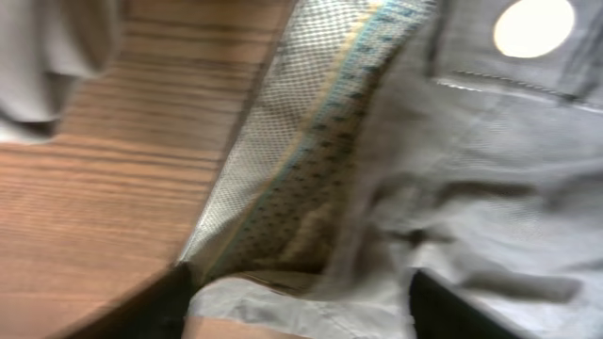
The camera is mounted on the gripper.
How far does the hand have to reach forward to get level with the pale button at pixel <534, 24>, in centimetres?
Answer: 2.0 cm forward.
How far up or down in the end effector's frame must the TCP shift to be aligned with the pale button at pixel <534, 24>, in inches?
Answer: Shift 2.8 in up.
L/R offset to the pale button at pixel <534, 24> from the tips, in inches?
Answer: That's 2.5 in right.
